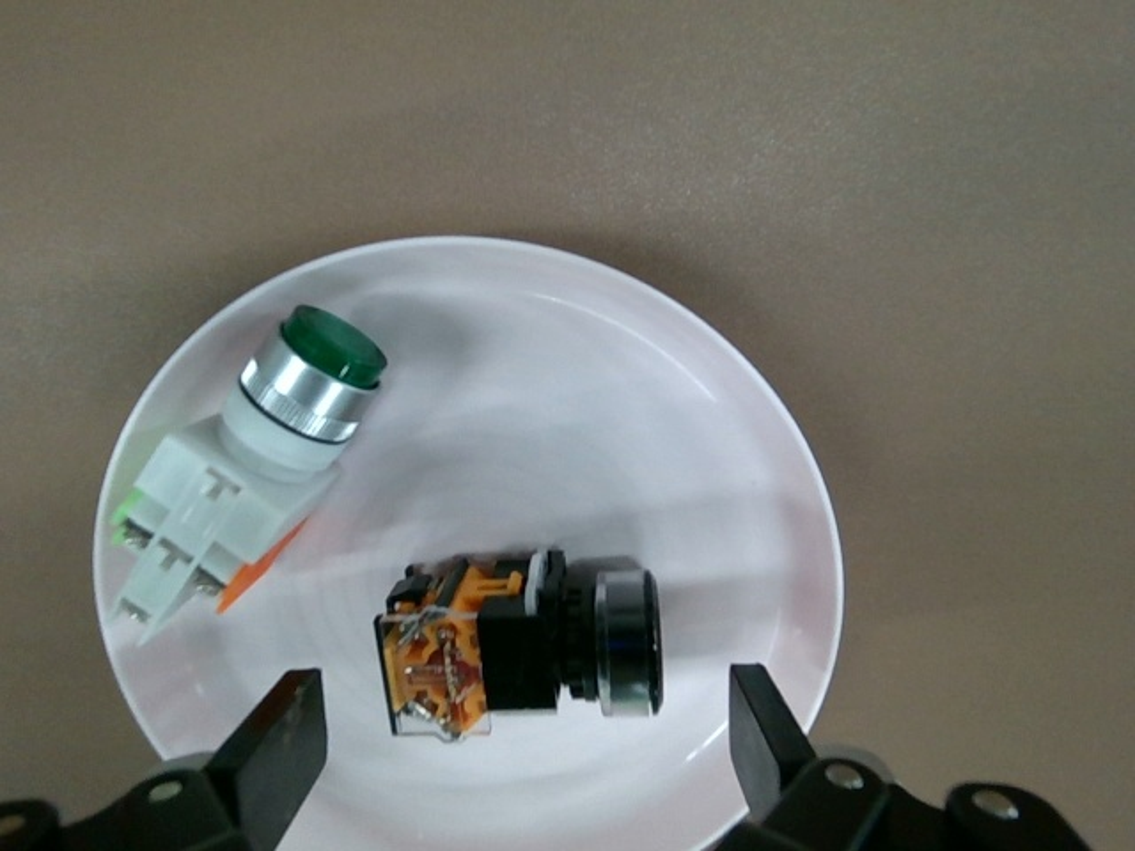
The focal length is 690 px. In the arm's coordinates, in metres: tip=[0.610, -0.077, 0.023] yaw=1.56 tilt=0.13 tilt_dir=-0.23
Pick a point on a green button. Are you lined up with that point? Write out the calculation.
Green button: pixel (328, 344)
Where the gripper would land: (526, 678)
Offset right in the image ≈ -0.040 m
Offset up in the image ≈ 0.080 m
Image right, in the arm's axes = (cos(yaw), sin(yaw)) = (cos(1.56), sin(1.56)) = (0.011, 1.000)
Image up, in the arm's axes = (-sin(yaw), cos(yaw)) = (-1.000, 0.011)
Move = offset right × image right + offset up × image up = -0.040 × (0.011, 1.000) + 0.080 × (-1.000, 0.011) = (-0.080, -0.039) m
Target = tip + move = (0.610, -0.077) + (-0.080, -0.039) = (0.530, -0.116) m
Distance to move = √((-0.080)² + (-0.039)²) = 0.089 m
Lined up (within 0.02 m)? 0.089 ≥ 0.02, so no
